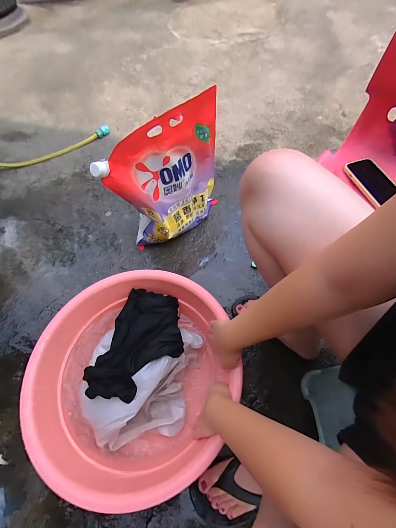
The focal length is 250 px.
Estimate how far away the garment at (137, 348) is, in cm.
56.6
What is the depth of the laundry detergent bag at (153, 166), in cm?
68.5
